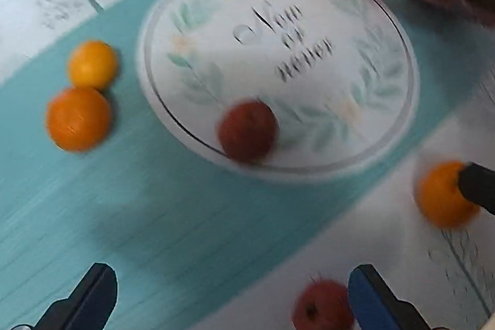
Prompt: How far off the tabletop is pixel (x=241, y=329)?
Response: 0 mm

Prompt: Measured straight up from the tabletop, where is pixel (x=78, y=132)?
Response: 26 mm

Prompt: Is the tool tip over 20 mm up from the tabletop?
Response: yep

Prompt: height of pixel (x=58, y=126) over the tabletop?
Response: 30 mm

